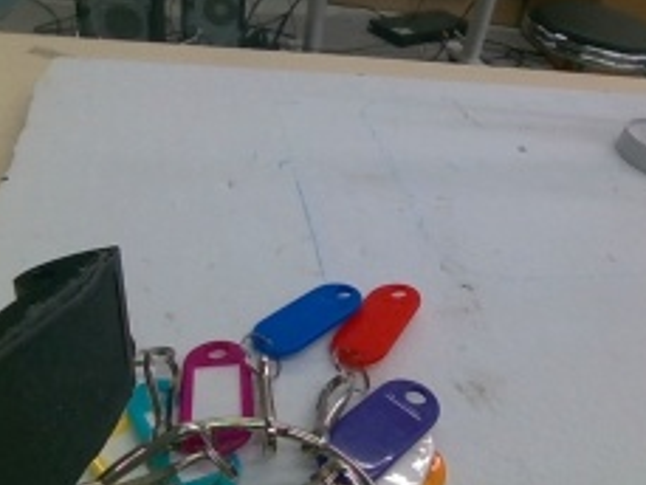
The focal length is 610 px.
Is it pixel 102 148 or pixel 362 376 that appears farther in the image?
pixel 102 148

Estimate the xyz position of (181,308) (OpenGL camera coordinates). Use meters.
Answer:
(-0.051, -0.024, -0.227)

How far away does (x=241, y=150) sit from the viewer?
1.051 feet

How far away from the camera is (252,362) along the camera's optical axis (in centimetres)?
20.8

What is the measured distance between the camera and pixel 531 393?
0.215m

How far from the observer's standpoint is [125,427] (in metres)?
0.181

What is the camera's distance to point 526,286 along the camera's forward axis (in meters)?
0.263

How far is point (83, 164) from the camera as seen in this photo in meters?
0.291

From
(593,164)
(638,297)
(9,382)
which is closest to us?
(9,382)

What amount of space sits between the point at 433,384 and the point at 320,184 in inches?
5.00

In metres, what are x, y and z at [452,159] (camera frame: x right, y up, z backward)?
(0.074, 0.047, -0.344)

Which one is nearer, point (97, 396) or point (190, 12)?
point (97, 396)

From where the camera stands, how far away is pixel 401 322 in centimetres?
22.8

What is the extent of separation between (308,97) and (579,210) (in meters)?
0.174

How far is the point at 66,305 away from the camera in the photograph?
7.2cm

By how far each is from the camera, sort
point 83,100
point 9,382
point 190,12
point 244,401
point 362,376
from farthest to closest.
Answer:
point 190,12, point 83,100, point 362,376, point 244,401, point 9,382

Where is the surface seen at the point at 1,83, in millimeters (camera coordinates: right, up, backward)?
(-198, 98, -386)

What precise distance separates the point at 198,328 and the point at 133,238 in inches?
2.27

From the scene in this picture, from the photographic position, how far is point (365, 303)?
235 mm

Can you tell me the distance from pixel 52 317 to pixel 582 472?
0.590ft

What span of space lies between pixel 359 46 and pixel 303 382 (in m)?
2.050

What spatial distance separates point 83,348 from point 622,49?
4.649ft
